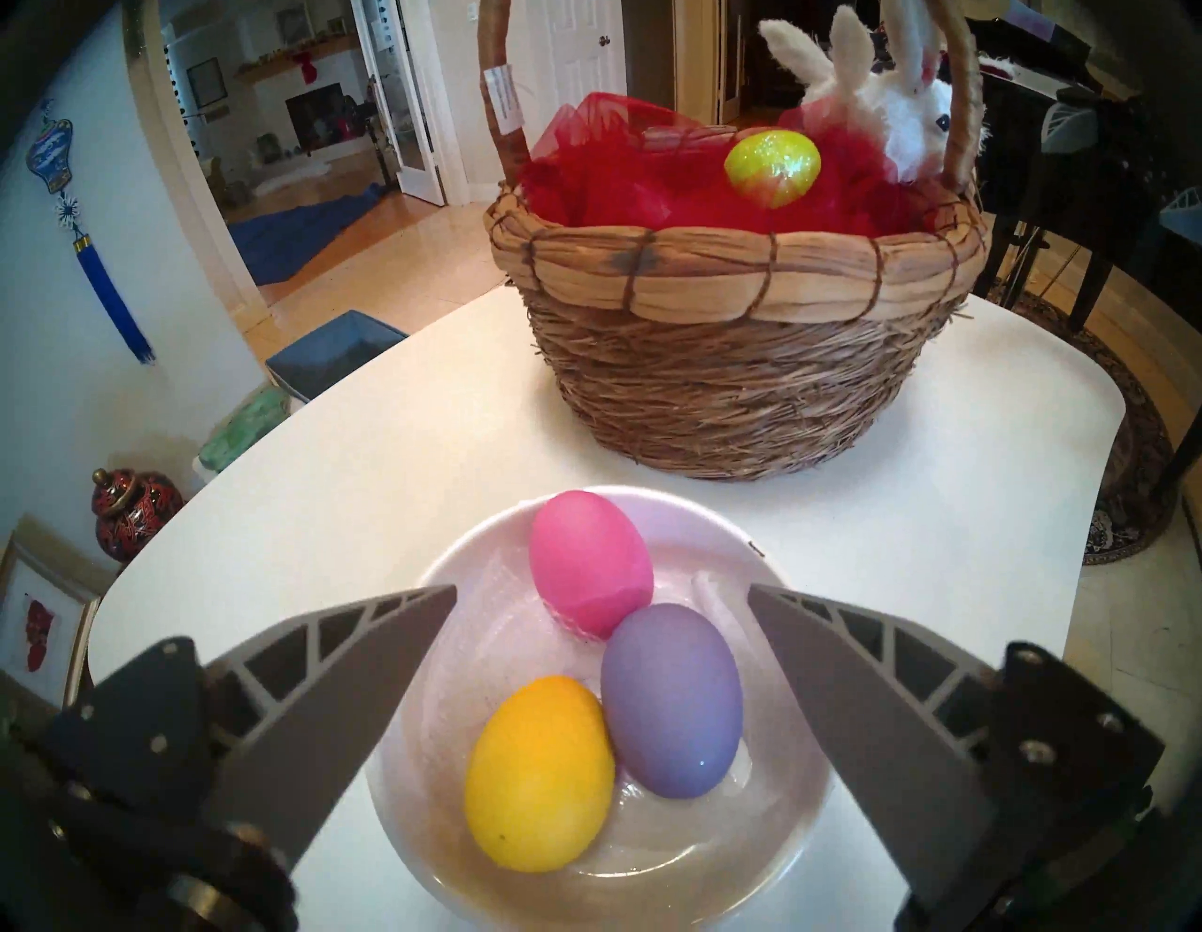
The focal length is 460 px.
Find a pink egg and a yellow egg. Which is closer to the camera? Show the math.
Pink egg: pixel (589, 571), depth ≈ 14.4 cm
Yellow egg: pixel (540, 771), depth ≈ 10.8 cm
Compare the depths: 10.8 < 14.4
Answer: yellow egg
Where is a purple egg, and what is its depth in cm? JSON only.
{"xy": [671, 700], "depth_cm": 11.8}
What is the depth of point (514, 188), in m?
0.220
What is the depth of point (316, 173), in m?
3.860
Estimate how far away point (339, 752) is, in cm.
6.8
